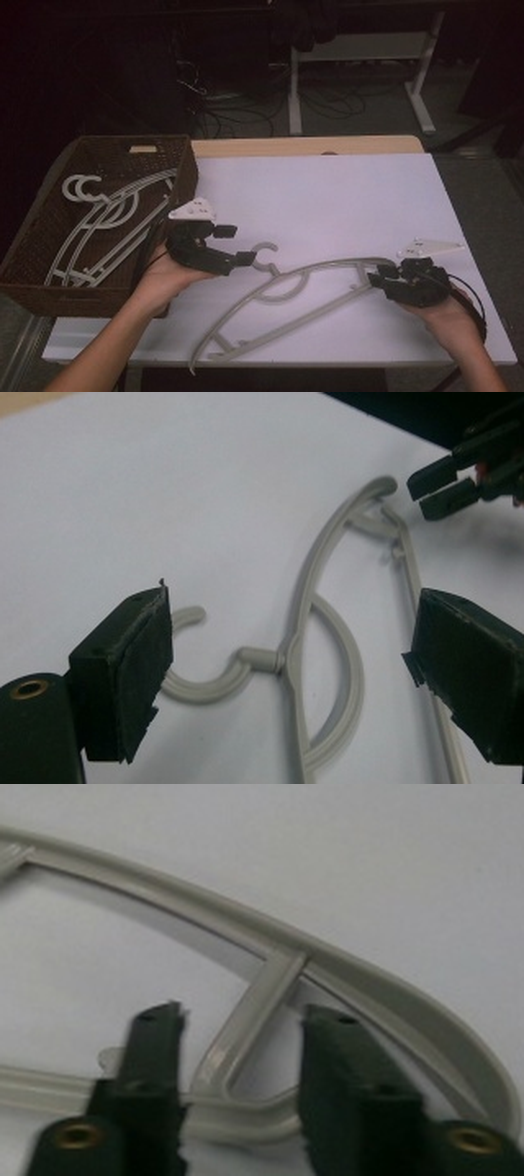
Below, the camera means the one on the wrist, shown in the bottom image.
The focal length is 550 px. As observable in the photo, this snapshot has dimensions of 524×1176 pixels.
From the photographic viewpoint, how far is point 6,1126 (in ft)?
0.462

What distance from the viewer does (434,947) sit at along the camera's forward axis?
0.178 metres

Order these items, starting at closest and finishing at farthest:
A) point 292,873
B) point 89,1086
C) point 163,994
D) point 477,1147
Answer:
point 477,1147
point 89,1086
point 163,994
point 292,873

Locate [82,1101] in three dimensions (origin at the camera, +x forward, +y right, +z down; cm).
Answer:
(14.0, -4.8, 3.2)

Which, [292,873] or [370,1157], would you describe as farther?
[292,873]

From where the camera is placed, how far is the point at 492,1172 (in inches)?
2.58

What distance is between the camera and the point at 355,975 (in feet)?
0.544

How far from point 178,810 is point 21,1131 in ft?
0.425

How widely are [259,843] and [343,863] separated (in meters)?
0.030

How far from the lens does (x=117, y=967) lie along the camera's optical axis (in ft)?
0.557

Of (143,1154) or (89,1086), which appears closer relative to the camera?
(143,1154)

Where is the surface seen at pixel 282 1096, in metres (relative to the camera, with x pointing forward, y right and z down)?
(0.136, 0.005, 0.029)

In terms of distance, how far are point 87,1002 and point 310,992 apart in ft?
0.221

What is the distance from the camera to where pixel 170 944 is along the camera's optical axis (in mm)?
175

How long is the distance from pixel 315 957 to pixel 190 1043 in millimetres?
45

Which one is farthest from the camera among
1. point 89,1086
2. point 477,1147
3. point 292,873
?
point 292,873

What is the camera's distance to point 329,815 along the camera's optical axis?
20.9cm

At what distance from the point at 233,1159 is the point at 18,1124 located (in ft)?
0.195

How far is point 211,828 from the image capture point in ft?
0.669

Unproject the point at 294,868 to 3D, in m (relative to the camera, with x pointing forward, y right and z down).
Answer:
(0.194, 0.011, -0.038)

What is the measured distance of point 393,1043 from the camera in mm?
157

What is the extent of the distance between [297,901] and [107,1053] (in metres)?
0.080
